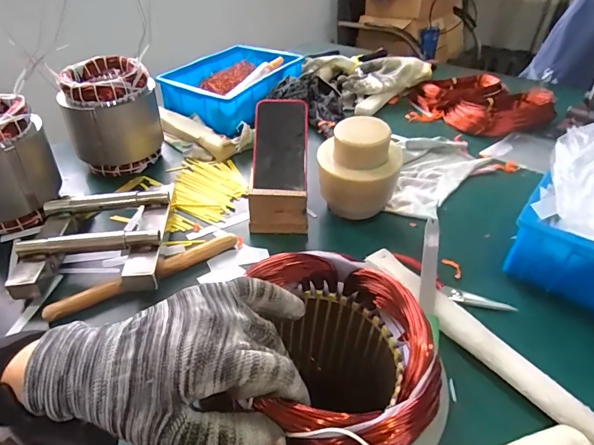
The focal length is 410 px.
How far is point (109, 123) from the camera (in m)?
0.643
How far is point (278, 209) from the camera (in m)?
0.546
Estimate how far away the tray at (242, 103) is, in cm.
89.4
